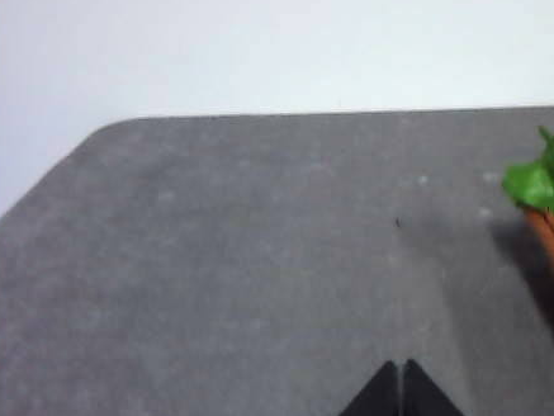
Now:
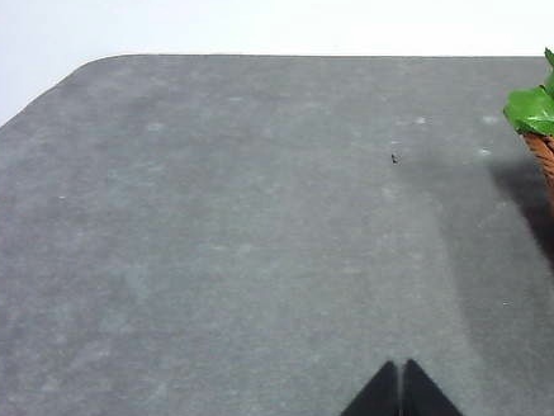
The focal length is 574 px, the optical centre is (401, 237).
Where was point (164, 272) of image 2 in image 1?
[179, 352]
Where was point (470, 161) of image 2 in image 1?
[472, 222]
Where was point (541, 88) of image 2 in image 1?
[537, 162]
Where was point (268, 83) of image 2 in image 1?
[274, 144]
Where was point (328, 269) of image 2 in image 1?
[337, 344]
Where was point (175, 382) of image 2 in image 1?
out of view
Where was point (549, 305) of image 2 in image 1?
[553, 377]
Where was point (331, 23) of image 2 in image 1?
[334, 83]
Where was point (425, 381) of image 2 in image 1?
on the gripper
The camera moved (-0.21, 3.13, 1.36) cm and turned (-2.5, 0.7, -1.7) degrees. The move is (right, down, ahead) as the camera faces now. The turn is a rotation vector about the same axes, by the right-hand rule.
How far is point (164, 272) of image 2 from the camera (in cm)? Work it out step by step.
In image 1: (179, 352)
Lens distortion: small
With the camera's turn undone = (179, 352) rotated by (2.5, -0.7, 1.7) degrees = (170, 320)
Shift in y = 320 - 272 = 48 px
Pixels from centre = 320 - 237 = 83 px
Depth = (focal length × move down - pixels from centre × move ahead) / shift = (574 × 3.13 - 83 × 1.36) / 48 = (1796.62 - 112.88) / 48 = 1683.74 / 48 = 35.1 cm
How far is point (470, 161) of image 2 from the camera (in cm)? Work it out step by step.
In image 1: (472, 222)
Lens distortion: small
With the camera's turn undone = (472, 222) rotated by (2.5, -0.7, 1.7) degrees = (466, 199)
Shift in y = 199 - 161 = 38 px
Pixels from centre = 199 - 237 = -38 px
Depth = (focal length × move down - pixels from centre × move ahead) / shift = (574 × 3.13 - (-38) × 1.36) / 38 = (1796.62 - (-51.68)) / 38 = 1848.3 / 38 = 48.6 cm
